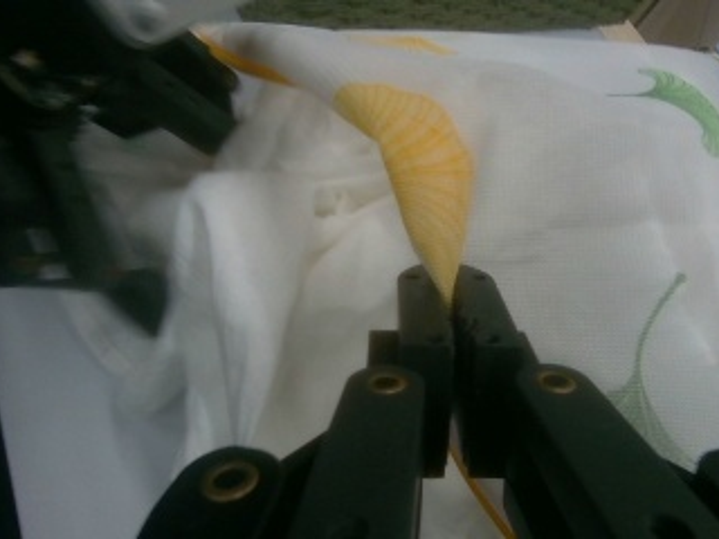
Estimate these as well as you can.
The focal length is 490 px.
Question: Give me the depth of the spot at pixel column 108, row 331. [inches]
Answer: 8.6 in

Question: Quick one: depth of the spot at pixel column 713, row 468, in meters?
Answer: 0.055 m

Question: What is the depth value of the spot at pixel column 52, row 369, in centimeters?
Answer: 21.1 cm

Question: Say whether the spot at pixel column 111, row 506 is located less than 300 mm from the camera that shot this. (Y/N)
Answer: Y

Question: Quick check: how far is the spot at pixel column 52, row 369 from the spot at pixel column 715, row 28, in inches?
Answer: 86.5 in

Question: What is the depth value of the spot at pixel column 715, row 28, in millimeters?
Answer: 1644 mm

